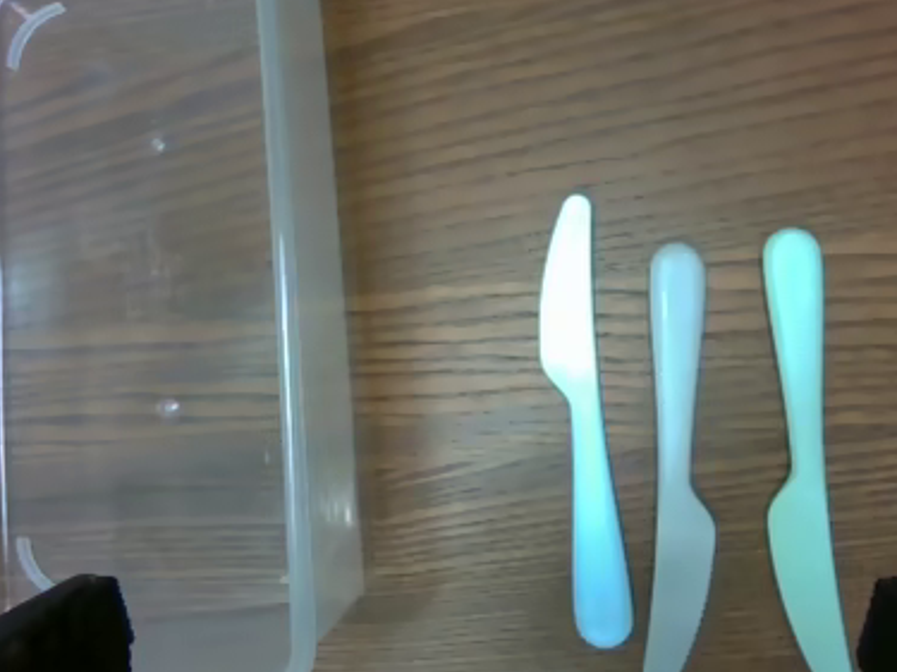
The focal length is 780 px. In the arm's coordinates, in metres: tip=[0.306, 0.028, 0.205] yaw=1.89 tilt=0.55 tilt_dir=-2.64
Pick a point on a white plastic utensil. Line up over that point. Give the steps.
White plastic utensil: at (678, 290)
Going straight down, the gripper lands at: (545, 485)
Offset right in the picture ≈ 0.053 m
Offset up in the picture ≈ 0.076 m
Picture right, in the arm's axes = (cos(yaw), sin(yaw)) = (cos(1.89), sin(1.89)) = (-0.314, 0.949)
Picture up, in the arm's axes = (-sin(yaw), cos(yaw)) = (-0.949, -0.314)
Move = offset right × picture right + offset up × picture up = 0.053 × (-0.314, 0.949) + 0.076 × (-0.949, -0.314) = (-0.089, 0.026) m
New position = tip + move = (0.306, 0.028) + (-0.089, 0.026) = (0.217, 0.054) m
Length of the move = √((-0.089)² + 0.026²) = 0.093 m
Lined up already (within 0.02 m)? 0.093 ≥ 0.02, so no
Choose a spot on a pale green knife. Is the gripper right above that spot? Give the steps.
Pale green knife: at (790, 264)
Going straight down, the gripper lands at: (545, 485)
Offset right in the picture ≈ 0.096 m
Offset up in the picture ≈ 0.086 m
Picture right, in the arm's axes = (cos(yaw), sin(yaw)) = (cos(1.89), sin(1.89)) = (-0.314, 0.949)
Picture up, in the arm's axes = (-sin(yaw), cos(yaw)) = (-0.949, -0.314)
Move = offset right × picture right + offset up × picture up = 0.096 × (-0.314, 0.949) + 0.086 × (-0.949, -0.314) = (-0.112, 0.064) m
New position = tip + move = (0.306, 0.028) + (-0.112, 0.064) = (0.194, 0.092) m
Length of the move = √((-0.112)² + 0.064²) = 0.129 m
Lined up (within 0.02 m)? 0.129 ≥ 0.02, so no
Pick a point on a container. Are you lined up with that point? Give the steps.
Container: at (37, 68)
Going straight down, the gripper lands at: (545, 485)
Offset right in the picture ≈ -0.239 m
Offset up in the picture ≈ 0.188 m
Picture right, in the arm's axes = (cos(yaw), sin(yaw)) = (cos(1.89), sin(1.89)) = (-0.314, 0.949)
Picture up, in the arm's axes = (-sin(yaw), cos(yaw)) = (-0.949, -0.314)
Move = offset right × picture right + offset up × picture up = -0.239 × (-0.314, 0.949) + 0.188 × (-0.949, -0.314) = (-0.103, -0.286) m
New position = tip + move = (0.306, 0.028) + (-0.103, -0.286) = (0.203, -0.258) m
Length of the move = √((-0.103)² + (-0.286)²) = 0.304 m
Lined up (within 0.02 m)? 0.304 ≥ 0.02, so no
